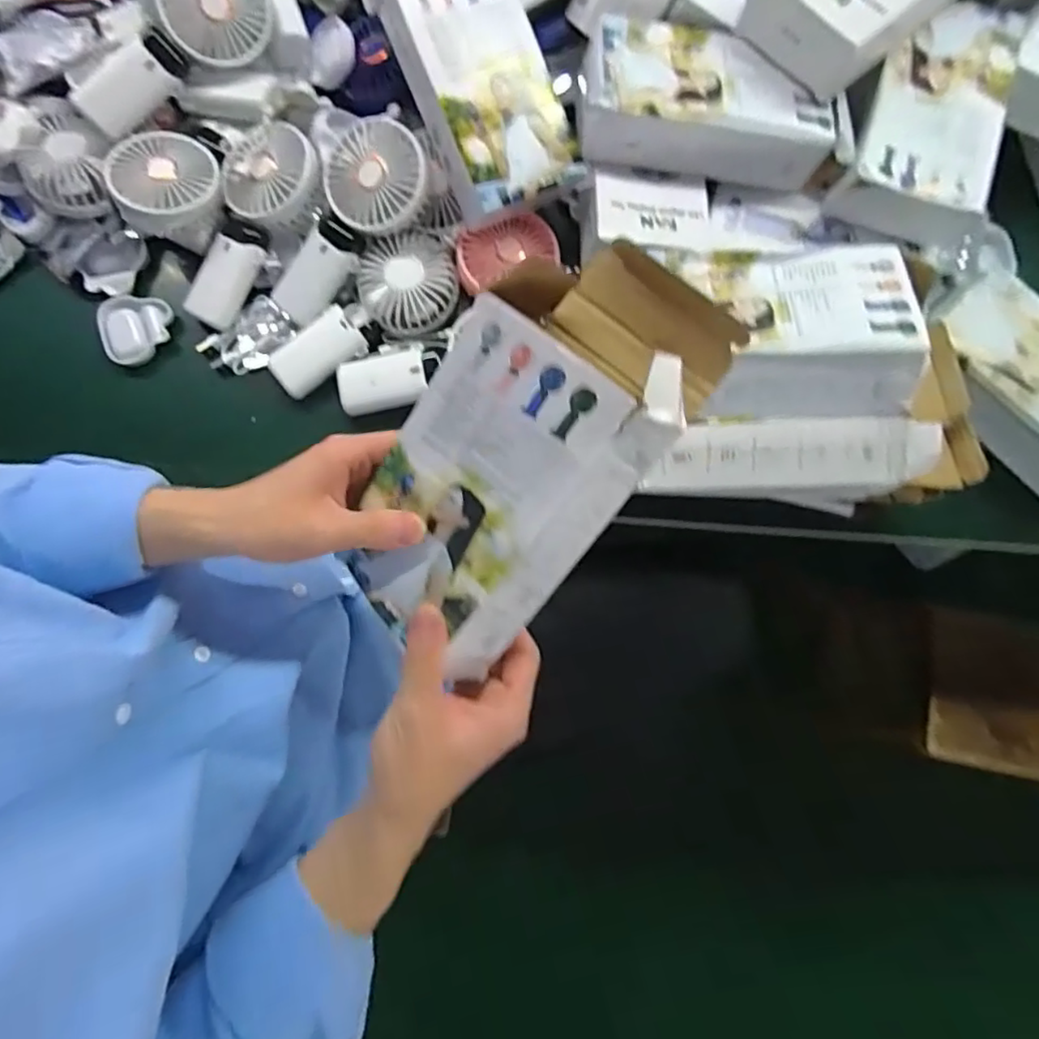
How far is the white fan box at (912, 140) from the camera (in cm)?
53.4
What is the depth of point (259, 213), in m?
0.555
